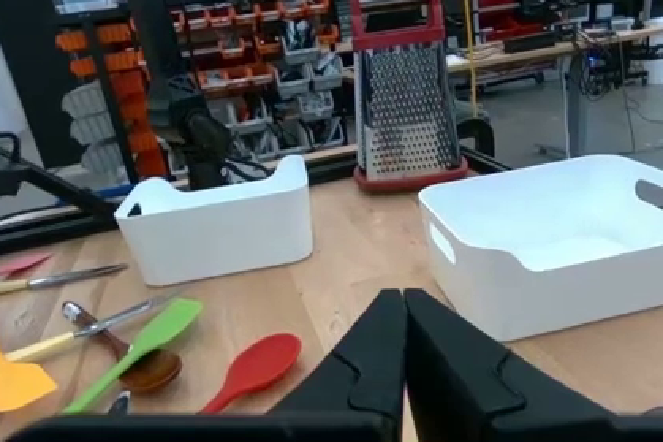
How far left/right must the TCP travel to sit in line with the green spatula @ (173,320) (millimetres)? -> left 157 millimetres
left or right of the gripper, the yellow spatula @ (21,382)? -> left
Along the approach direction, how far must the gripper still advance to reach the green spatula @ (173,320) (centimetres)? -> approx. 27.6 centimetres
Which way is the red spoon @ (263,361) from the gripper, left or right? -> left
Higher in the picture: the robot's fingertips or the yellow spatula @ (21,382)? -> the robot's fingertips
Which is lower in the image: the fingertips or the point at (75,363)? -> the point at (75,363)
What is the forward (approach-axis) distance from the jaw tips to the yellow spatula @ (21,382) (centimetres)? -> approx. 20.6 centimetres
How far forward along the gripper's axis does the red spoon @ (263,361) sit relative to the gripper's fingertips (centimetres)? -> approx. 21.4 centimetres
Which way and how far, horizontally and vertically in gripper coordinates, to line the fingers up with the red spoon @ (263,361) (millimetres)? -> left 72 millimetres and down 167 millimetres
